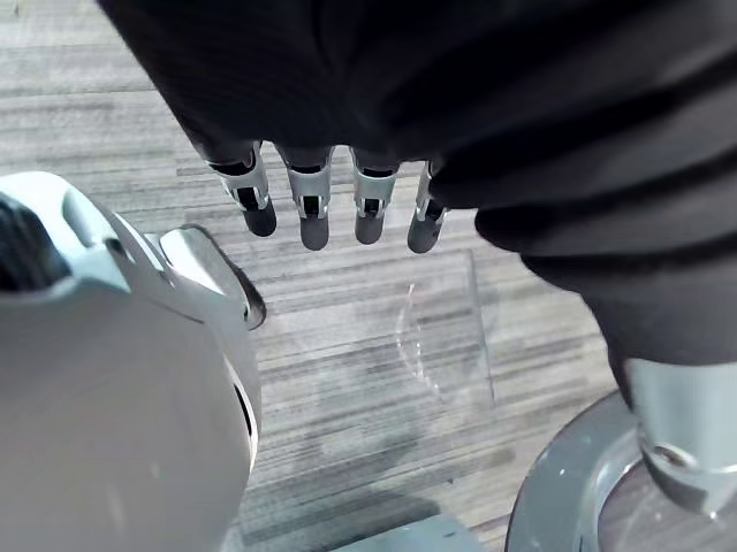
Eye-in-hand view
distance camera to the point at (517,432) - 63.2 cm.
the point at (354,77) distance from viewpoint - 6.1 cm.
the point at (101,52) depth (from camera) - 47.4 cm.
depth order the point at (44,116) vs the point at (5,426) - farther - The point at (44,116).
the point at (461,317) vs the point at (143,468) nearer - The point at (143,468).
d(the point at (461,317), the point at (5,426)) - 57.0 cm.
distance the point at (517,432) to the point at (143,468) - 64.2 cm.
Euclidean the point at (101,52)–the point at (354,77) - 62.6 cm.
